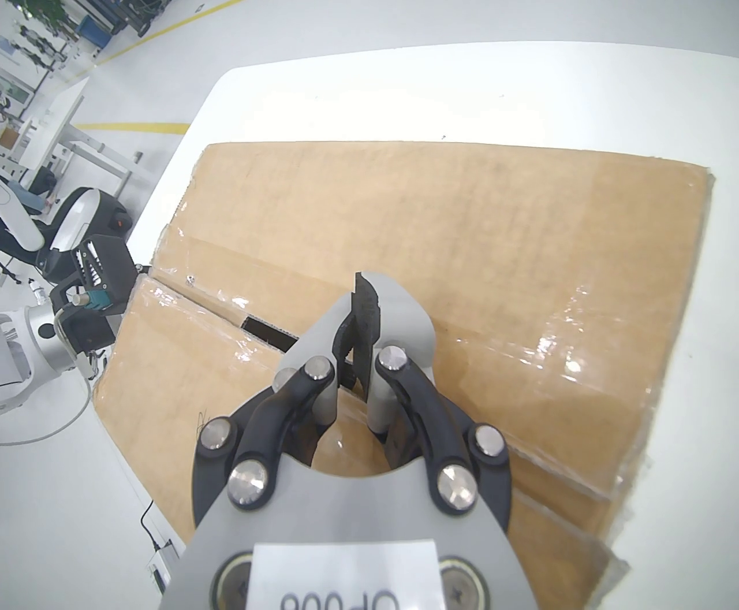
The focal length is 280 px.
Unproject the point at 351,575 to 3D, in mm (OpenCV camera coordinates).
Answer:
(-1, 48, 45)

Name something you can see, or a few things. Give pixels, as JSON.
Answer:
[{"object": "dark slit", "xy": [262, 331]}]

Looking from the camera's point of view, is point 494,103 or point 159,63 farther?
point 159,63

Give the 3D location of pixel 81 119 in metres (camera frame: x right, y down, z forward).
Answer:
(-3.552, -2.255, 3.228)

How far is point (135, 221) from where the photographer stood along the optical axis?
1.830m

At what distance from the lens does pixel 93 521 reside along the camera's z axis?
1289mm

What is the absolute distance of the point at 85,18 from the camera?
3.454m

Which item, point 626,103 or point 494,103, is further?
point 494,103

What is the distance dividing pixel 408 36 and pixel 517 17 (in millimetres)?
485

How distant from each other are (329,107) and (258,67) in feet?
0.916

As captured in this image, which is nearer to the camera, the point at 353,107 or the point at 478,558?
the point at 478,558

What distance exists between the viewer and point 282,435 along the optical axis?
0.069 m

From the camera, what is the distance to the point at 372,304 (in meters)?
0.107

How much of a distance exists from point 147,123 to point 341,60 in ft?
9.022

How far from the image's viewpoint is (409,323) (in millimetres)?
97

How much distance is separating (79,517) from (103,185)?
236.2 centimetres

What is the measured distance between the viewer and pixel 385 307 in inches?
3.93

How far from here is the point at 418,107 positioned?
1.156 ft
